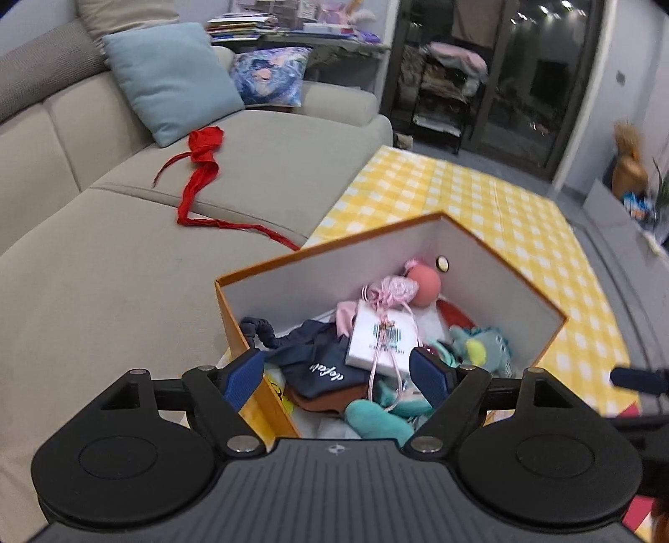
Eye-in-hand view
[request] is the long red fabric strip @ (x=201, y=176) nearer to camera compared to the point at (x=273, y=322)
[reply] no
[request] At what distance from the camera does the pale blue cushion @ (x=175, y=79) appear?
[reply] ~65.5 centimetres
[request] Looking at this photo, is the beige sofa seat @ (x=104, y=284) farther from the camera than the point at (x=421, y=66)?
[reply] no
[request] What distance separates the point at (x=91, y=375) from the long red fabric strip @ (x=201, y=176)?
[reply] ~41.2 centimetres
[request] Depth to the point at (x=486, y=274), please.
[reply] ~34.3 centimetres
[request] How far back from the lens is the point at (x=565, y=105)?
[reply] ~172.8 centimetres
